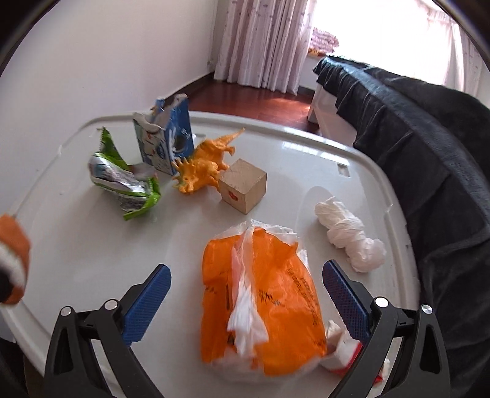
Which half of the frame is the better place to drop a tool that must not touch the part of the torn milk carton at pixel 165,141, left or right?
right

The green wrapper is not as close as the white tissue wad to which side edge of the photo, left or right?
right

Consider two statements: the orange toy dinosaur is to the right of the white tissue wad, and the orange toy dinosaur is to the left of the white tissue wad. Which statement fails, the first claim or the second claim?
the first claim

If a person has spotted the green wrapper, is looking rightward in the picture the right advice for finding the wooden block at pixel 243,185?
yes

